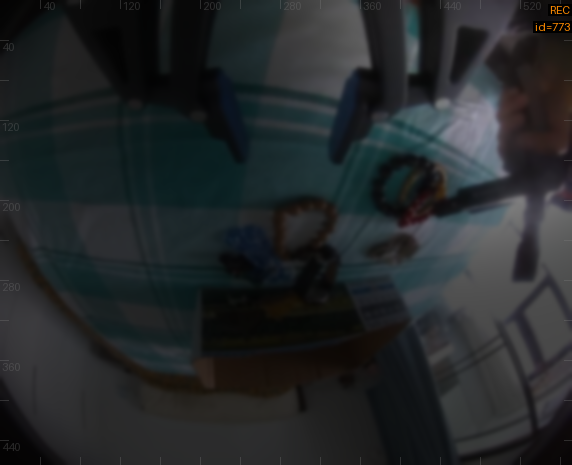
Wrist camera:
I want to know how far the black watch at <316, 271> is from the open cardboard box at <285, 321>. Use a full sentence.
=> Between the black watch at <316, 271> and the open cardboard box at <285, 321>, the distance is 6.6 cm.
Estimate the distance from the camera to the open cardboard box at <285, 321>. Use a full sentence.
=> From the viewpoint of this photo, the open cardboard box at <285, 321> is 21.9 cm away.
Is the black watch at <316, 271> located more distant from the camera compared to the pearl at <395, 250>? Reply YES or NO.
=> NO.
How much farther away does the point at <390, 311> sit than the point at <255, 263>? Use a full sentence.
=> The point at <390, 311> is more remote from the camera than the point at <255, 263> by 4.0 cm.
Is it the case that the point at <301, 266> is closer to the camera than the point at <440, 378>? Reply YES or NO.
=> YES.
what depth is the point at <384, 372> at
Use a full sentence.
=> The camera is separated from the point at <384, 372> by 147.7 cm.
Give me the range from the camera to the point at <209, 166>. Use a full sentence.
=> The image puts the point at <209, 166> at a depth of 14.7 cm.
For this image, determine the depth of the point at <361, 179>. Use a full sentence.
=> From where the picture was taken, the point at <361, 179> is about 18.2 cm away.
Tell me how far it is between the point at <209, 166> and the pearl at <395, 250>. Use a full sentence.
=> The vector from the point at <209, 166> to the pearl at <395, 250> has a length of 23.3 cm.
